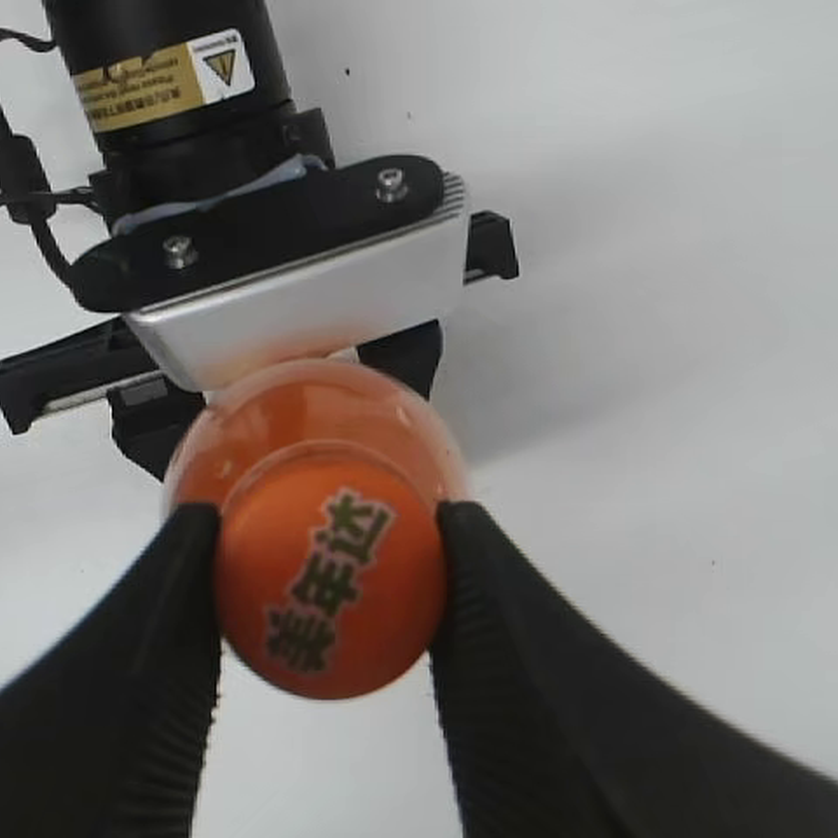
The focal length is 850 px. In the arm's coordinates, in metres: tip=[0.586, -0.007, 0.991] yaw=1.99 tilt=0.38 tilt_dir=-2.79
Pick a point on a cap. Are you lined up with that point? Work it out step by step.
Cap: at (332, 594)
Spot straight below the gripper: (331, 567)
Gap right in the picture: about -0.001 m
Gap up in the picture: about 0.000 m
Picture right, in the arm's axes = (cos(yaw), sin(yaw)) = (cos(1.99), sin(1.99)) = (-0.407, 0.913)
Picture up, in the arm's axes = (-sin(yaw), cos(yaw)) = (-0.913, -0.407)
Move = gap right * picture right + gap up * picture up = -0.001 * (-0.407, 0.913) + 0.000 * (-0.913, -0.407) = (0.000, -0.001) m
New position = tip + move = (0.586, -0.007) + (0.000, -0.001) = (0.586, -0.008) m
Length of the move = sqrt(0.000^2 + (-0.001)^2) = 0.001 m
Lined up (within 0.02 m)? 0.001 < 0.02, so yes
